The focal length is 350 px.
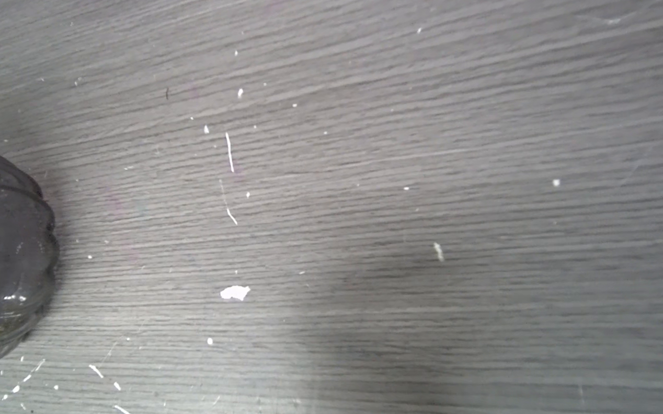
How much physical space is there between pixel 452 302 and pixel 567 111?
0.233 feet

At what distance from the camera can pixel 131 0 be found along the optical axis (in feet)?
0.569

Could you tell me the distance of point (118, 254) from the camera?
155 millimetres

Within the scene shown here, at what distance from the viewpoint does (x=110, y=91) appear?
16.8 centimetres

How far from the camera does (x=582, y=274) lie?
12.1cm

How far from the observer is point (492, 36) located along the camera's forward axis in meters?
0.137

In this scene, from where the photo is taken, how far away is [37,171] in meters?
0.171

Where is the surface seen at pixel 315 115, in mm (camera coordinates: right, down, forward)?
(-8, -34, 146)

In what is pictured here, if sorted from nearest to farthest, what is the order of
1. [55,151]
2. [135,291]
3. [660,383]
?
[660,383] → [135,291] → [55,151]

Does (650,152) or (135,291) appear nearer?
(650,152)

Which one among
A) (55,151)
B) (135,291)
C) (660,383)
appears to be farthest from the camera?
(55,151)

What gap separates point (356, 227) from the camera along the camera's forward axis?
0.447 feet

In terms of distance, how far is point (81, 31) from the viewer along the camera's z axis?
17.8 centimetres

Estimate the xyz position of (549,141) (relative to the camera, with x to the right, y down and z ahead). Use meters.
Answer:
(0.072, -0.020, 0.129)

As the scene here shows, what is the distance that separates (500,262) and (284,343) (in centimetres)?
8.3

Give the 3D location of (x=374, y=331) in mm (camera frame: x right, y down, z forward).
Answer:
(15, 43, 129)

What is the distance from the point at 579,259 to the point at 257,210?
11.4cm

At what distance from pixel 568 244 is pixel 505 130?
4.1 cm

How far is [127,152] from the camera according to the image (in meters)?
0.162

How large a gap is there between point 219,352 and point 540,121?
0.144 metres

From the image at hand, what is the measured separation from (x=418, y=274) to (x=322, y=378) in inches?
2.03

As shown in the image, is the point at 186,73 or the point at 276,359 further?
the point at 186,73

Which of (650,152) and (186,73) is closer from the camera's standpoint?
(650,152)
